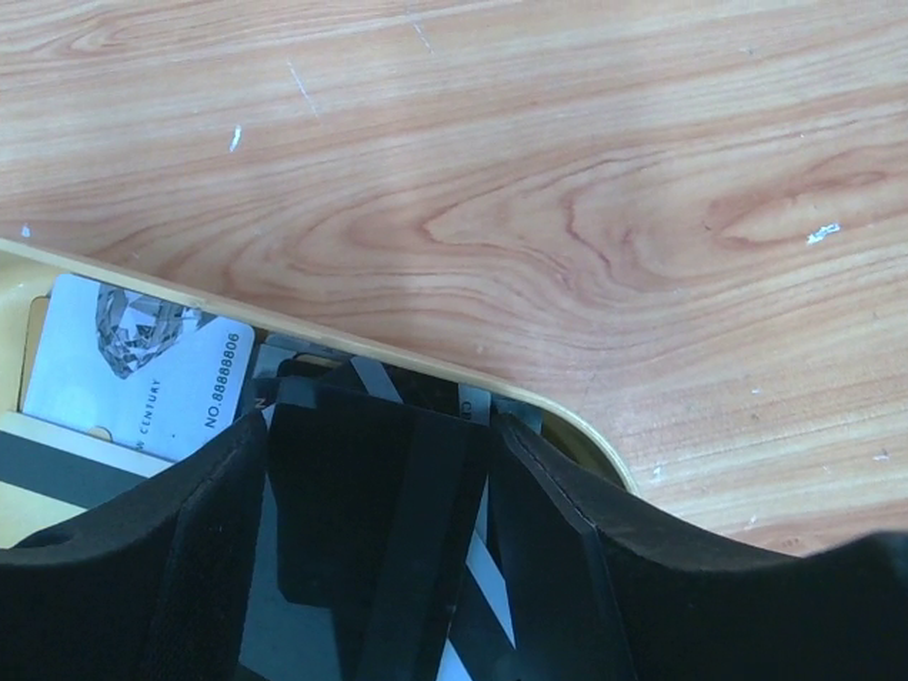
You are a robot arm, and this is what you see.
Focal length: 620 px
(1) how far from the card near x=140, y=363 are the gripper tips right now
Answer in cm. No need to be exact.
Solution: 6 centimeters
